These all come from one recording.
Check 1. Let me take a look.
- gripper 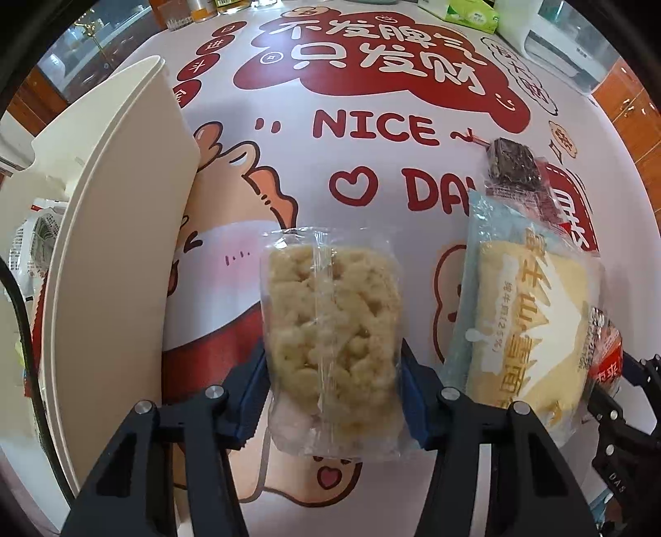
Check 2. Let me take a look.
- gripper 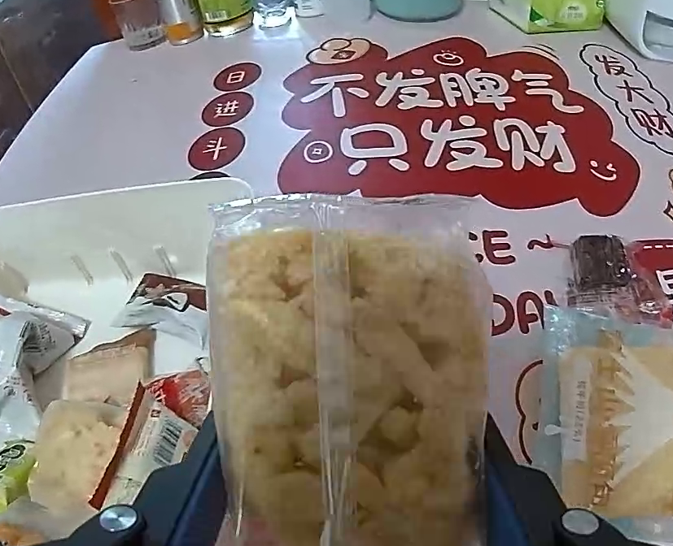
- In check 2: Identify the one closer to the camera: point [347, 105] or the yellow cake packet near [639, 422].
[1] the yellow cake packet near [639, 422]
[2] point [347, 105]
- 1
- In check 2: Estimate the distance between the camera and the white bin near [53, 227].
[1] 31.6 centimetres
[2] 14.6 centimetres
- 1
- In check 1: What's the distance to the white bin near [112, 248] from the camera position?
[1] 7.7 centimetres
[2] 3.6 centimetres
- 1
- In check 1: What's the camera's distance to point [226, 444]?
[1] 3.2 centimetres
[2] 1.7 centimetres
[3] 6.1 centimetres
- 3
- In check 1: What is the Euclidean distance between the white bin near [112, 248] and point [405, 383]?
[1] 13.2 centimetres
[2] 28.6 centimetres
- 1
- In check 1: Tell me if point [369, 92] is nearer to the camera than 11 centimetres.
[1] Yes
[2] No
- 2
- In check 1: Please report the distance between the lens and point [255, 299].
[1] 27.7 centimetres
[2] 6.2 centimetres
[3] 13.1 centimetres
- 3
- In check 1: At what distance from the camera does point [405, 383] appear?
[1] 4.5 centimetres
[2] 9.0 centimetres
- 2
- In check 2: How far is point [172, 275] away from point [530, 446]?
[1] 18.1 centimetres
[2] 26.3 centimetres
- 2
